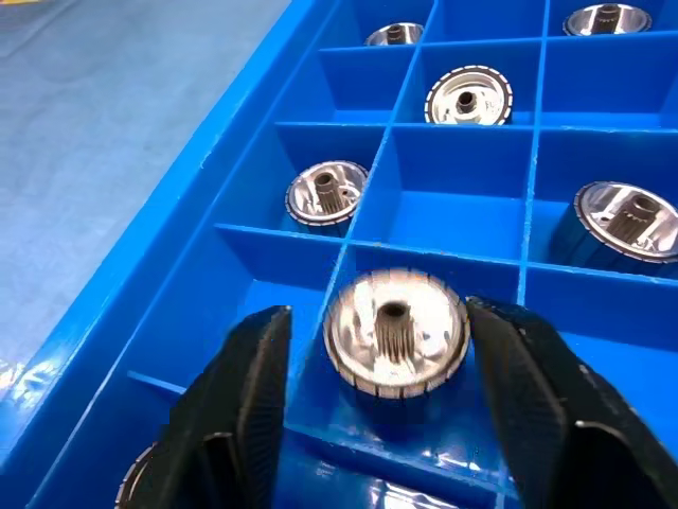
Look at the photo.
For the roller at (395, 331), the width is 4.0 cm.
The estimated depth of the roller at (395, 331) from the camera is 11.1 cm.
